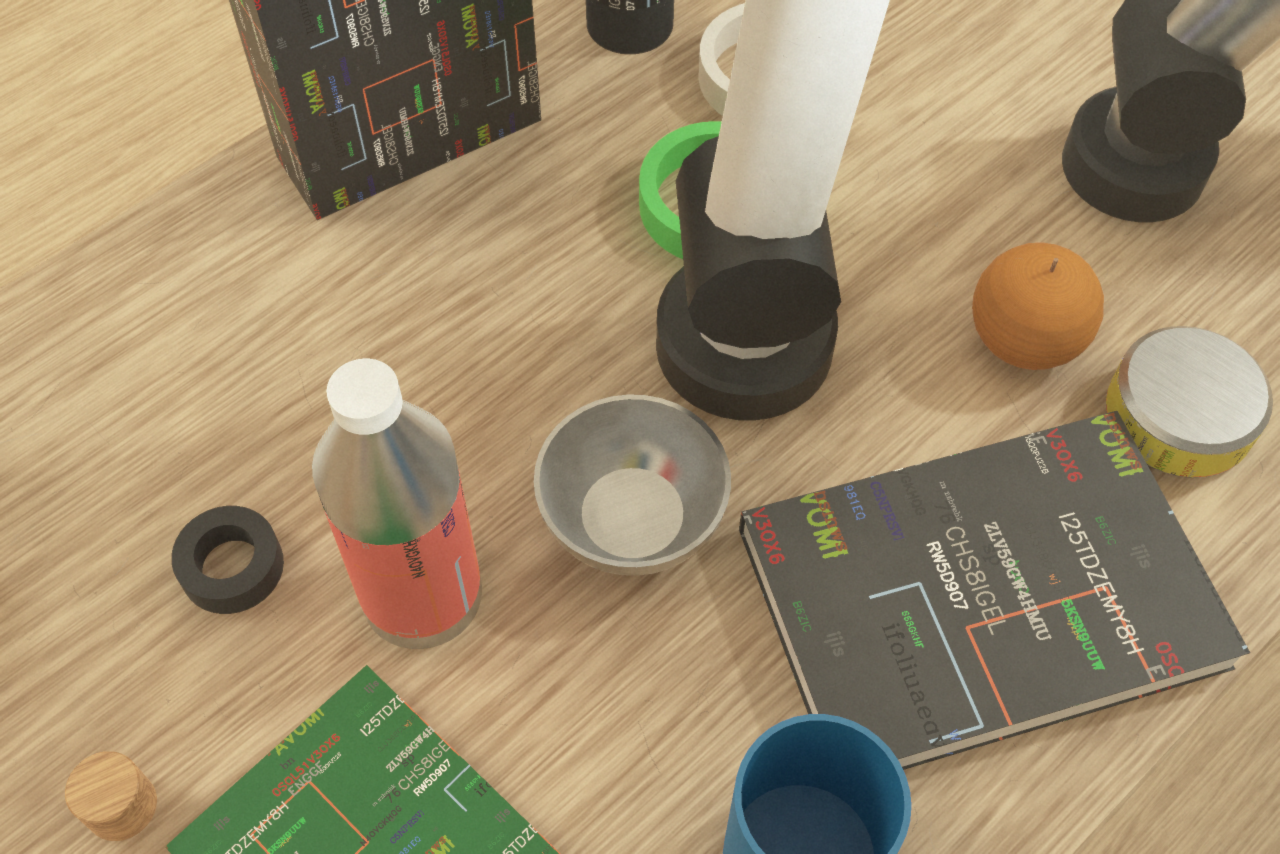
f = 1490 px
Q1. From where the camera sits, does the cylinder @ column 111, row 796 lie nearer than the can @ column 1191, row 400?
(1) No (2) Yes
A1. (2) Yes

Q2. From where the camera sits, does the spot at column 1047, row 298 lie nearer than the bottle @ column 397, row 509?
(1) No (2) Yes
A2. (1) No

Q3. From where the camera sits, does the spot at column 449, row 570 lie nearer than the spot at column 1048, row 167?
(1) Yes (2) No
A3. (1) Yes

Q4. From where the camera sits, does the spot at column 742, row 497 lie nearer than the spot at column 875, row 61?
(1) No (2) Yes
A4. (2) Yes

Q5. From where the camera sits, does the spot at column 826, row 761 lie nearer than the spot at column 837, row 199?
(1) Yes (2) No
A5. (1) Yes

Q6. Based on this photo, what's the distance between the spot at column 449, row 570 and the bottle @ column 397, row 509?
(1) 13.2 cm (2) 7.7 cm (3) 22.8 cm
A6. (2) 7.7 cm

Q7. distance the spot at column 837, row 199 and the can @ column 1191, row 400
(1) 25.2 cm (2) 13.0 cm
A7. (1) 25.2 cm

